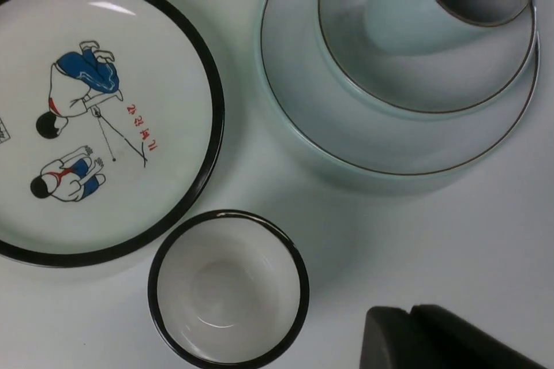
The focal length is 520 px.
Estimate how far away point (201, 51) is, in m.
0.32
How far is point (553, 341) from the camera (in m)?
0.32
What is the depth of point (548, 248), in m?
0.33
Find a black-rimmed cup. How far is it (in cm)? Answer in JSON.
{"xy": [228, 284], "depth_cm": 31.5}
